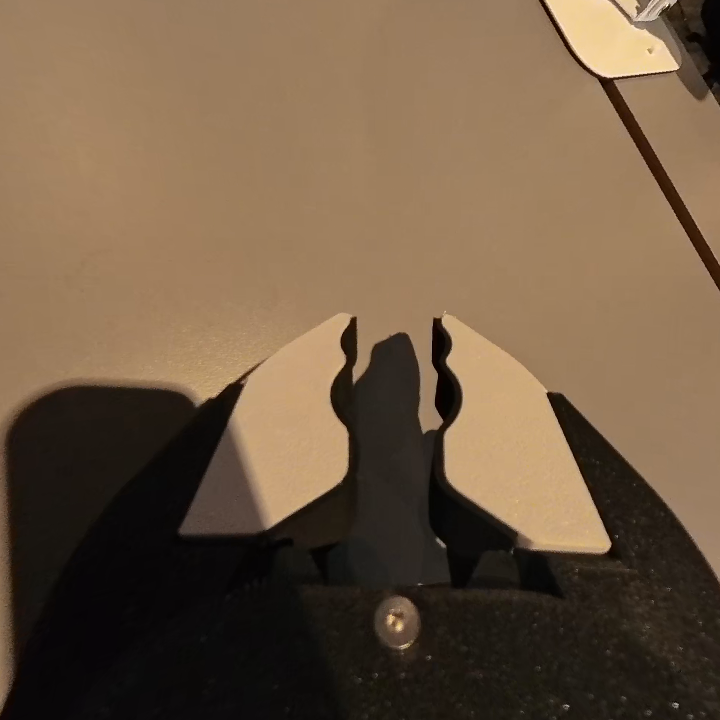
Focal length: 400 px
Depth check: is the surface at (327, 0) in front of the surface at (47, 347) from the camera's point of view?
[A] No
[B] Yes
[A]
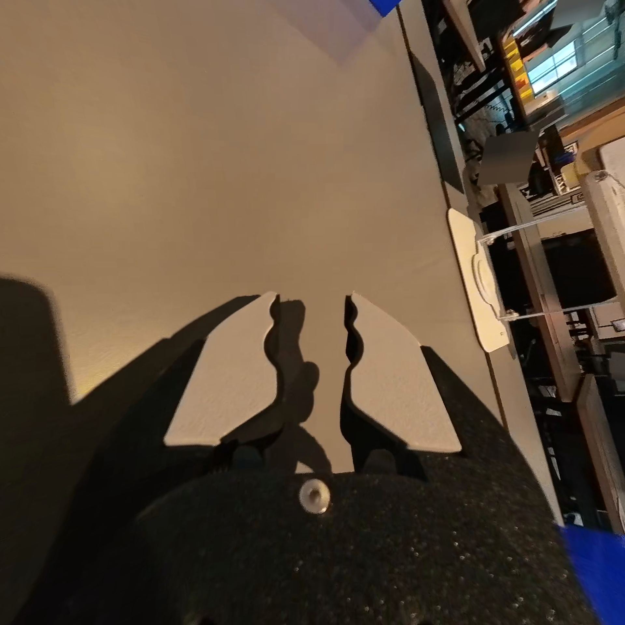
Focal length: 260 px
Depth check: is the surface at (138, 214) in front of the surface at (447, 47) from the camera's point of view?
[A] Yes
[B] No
[A]
